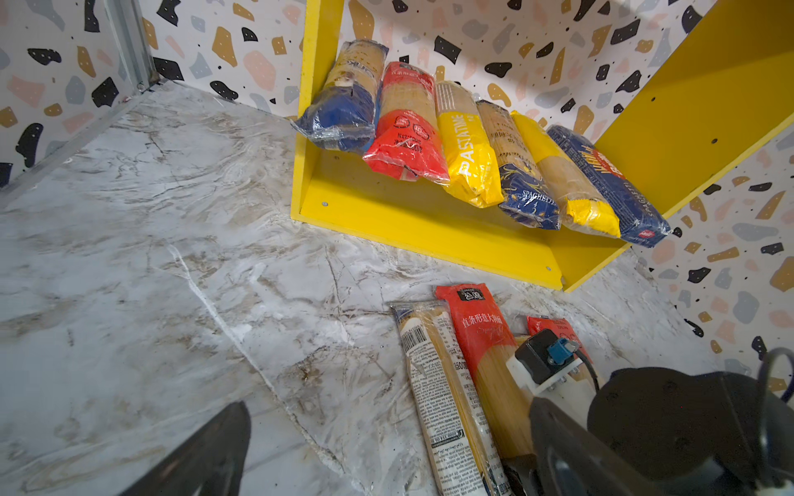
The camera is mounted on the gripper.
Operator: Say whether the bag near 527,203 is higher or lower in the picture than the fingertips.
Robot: higher
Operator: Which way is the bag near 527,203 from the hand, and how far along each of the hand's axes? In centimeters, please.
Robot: right 15.7 cm / up 0.1 cm / forward 24.5 cm
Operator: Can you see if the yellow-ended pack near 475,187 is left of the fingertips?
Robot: no
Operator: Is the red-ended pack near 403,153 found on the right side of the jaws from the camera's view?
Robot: yes
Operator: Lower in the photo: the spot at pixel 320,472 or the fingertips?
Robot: the spot at pixel 320,472
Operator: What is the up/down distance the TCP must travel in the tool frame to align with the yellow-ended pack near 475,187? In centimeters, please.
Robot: up 2.0 cm
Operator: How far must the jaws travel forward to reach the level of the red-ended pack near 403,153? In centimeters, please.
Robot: 22.9 cm
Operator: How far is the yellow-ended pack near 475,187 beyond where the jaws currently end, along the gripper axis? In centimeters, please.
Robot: 24.1 cm
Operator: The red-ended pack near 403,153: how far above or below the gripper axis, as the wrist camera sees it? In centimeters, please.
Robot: up 5.3 cm
